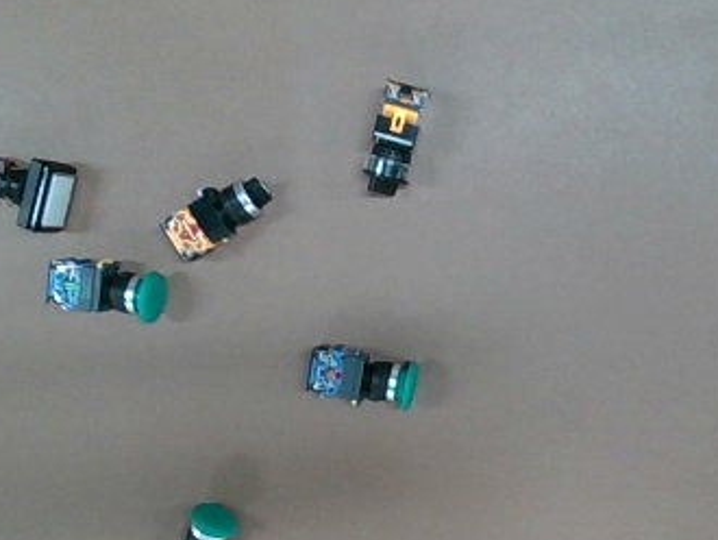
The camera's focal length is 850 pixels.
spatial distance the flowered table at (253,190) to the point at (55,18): not in the image
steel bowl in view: no
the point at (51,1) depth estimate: 650 mm
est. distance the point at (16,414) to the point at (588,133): 489 mm
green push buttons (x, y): (362,379)
